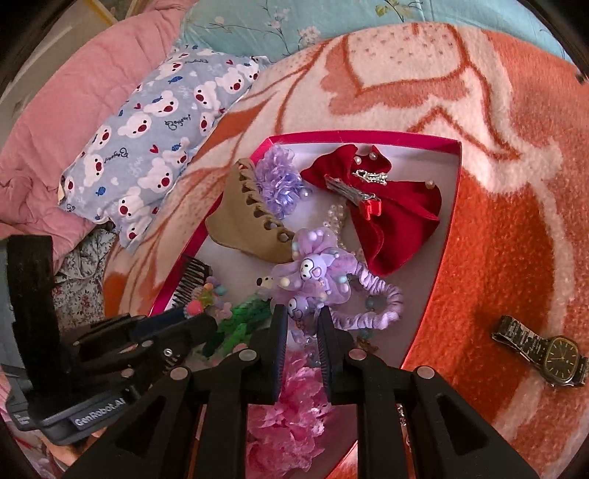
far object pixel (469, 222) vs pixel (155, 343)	pixel (469, 222)
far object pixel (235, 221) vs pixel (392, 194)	pixel (235, 221)
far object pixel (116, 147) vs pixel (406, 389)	pixel (116, 147)
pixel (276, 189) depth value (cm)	19
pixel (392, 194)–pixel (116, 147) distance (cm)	49
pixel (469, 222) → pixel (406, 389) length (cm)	13
